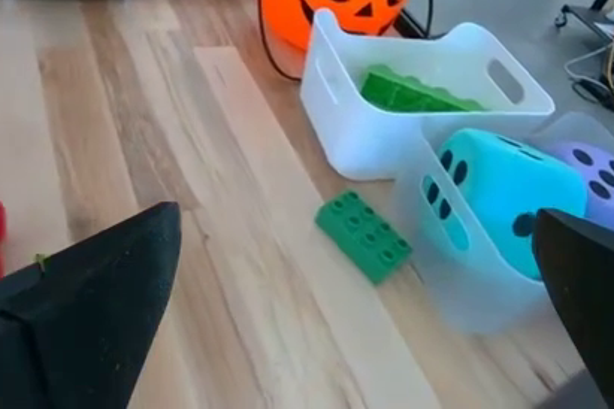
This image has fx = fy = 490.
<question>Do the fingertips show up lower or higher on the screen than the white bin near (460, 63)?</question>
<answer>lower</answer>
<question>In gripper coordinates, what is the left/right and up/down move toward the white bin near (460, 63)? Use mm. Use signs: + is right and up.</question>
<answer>138, -43</answer>
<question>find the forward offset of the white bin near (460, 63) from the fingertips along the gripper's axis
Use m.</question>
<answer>0.397</answer>
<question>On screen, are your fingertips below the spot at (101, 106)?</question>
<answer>yes</answer>
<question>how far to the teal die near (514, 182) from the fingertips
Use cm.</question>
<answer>22.1</answer>
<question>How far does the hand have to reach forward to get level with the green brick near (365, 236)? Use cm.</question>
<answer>19.1</answer>
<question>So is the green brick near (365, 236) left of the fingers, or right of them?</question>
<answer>right</answer>
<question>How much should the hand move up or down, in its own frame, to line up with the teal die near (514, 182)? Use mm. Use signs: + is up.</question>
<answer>-73</answer>
